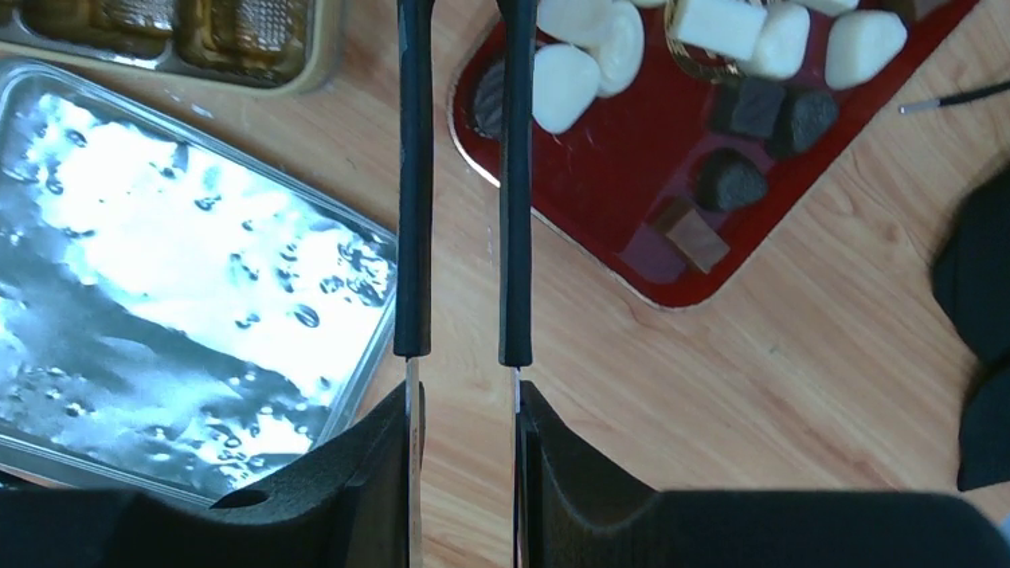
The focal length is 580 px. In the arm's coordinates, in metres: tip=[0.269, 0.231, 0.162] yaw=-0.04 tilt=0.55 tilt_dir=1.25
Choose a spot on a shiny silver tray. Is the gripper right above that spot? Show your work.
Shiny silver tray: pixel (161, 316)
Spot straight below the gripper: (431, 261)
Offset right in the picture ≈ -0.127 m
Offset up in the picture ≈ -0.020 m
Picture right, in the arm's axes = (cos(yaw), sin(yaw)) = (cos(-0.04), sin(-0.04)) = (0.999, -0.040)
Picture up, in the arm's axes = (-sin(yaw), cos(yaw)) = (0.040, 0.999)
Move = offset right × picture right + offset up × picture up = -0.127 × (0.999, -0.040) + (-0.020) × (0.040, 0.999) = (-0.128, -0.015) m
Target = tip + move = (0.269, 0.231) + (-0.128, -0.015) = (0.141, 0.216) m
Distance to move = √((-0.128)² + (-0.015)²) = 0.129 m
Lined up (within 0.02 m)? 0.129 ≥ 0.02, so no
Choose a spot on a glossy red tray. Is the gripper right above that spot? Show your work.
Glossy red tray: pixel (615, 167)
Spot straight below the gripper: (431, 261)
Offset right in the picture ≈ 0.089 m
Offset up in the picture ≈ 0.044 m
Picture right, in the arm's axes = (cos(yaw), sin(yaw)) = (cos(-0.04), sin(-0.04)) = (0.999, -0.040)
Picture up, in the arm's axes = (-sin(yaw), cos(yaw)) = (0.040, 0.999)
Move = offset right × picture right + offset up × picture up = 0.089 × (0.999, -0.040) + 0.044 × (0.040, 0.999) = (0.091, 0.040) m
Target = tip + move = (0.269, 0.231) + (0.091, 0.040) = (0.360, 0.271) m
Distance to move = √(0.091² + 0.040²) = 0.099 m
Lined up (within 0.02 m)? 0.099 ≥ 0.02, so no
